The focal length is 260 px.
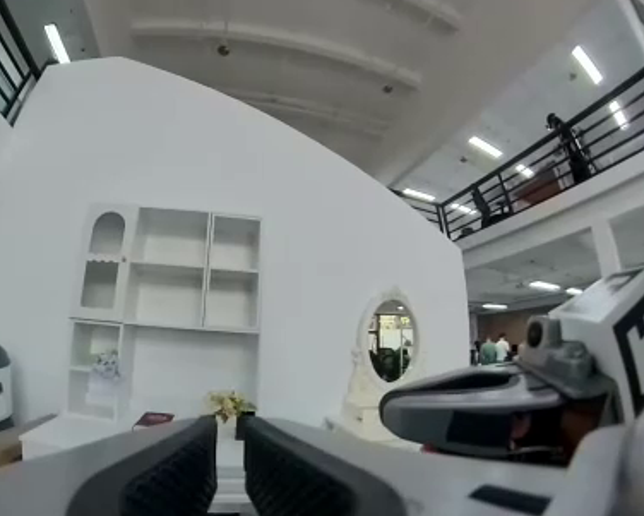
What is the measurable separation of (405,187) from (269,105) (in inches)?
121.56

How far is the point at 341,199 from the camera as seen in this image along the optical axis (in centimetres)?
202.9

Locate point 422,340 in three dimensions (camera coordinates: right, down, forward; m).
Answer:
(0.776, 0.594, 1.958)

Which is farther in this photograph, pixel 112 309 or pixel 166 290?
pixel 166 290

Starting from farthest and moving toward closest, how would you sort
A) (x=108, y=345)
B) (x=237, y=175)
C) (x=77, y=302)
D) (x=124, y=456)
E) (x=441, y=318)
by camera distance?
(x=441, y=318) → (x=237, y=175) → (x=108, y=345) → (x=77, y=302) → (x=124, y=456)

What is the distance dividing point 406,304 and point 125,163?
225.6 centimetres

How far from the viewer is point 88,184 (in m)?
1.267

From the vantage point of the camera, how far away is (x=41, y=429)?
1.610 ft

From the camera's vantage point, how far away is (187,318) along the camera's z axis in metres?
1.321

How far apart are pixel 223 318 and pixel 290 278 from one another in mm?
493

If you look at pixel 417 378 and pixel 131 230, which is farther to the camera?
pixel 417 378

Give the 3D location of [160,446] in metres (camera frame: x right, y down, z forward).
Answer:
(-0.048, 0.061, 0.058)

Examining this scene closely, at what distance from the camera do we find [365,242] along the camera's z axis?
199.3 cm

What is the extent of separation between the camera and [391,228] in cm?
215.1

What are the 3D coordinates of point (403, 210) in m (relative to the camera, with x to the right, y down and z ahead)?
(0.691, -0.404, 2.284)

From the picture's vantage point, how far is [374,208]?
7.029ft

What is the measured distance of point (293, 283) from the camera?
165.4cm

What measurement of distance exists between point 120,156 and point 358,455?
209.3 centimetres

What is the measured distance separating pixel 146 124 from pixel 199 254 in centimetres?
117.2

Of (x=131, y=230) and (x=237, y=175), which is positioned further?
(x=237, y=175)

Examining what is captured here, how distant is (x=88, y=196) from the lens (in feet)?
4.092

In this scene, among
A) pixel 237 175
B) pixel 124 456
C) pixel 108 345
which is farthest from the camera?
pixel 237 175

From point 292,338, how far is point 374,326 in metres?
0.612
